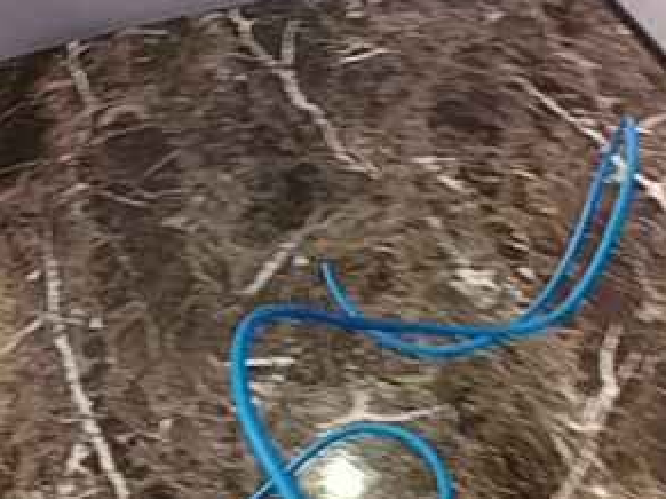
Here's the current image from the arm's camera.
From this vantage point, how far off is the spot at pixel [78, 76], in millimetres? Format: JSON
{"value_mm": 684}
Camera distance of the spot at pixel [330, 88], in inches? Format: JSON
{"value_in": 25.0}
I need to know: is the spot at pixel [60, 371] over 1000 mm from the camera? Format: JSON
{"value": false}
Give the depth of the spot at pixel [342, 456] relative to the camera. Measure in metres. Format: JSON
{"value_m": 0.413}
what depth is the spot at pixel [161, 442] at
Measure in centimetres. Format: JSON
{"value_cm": 42.6}
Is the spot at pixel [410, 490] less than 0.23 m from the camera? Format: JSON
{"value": false}
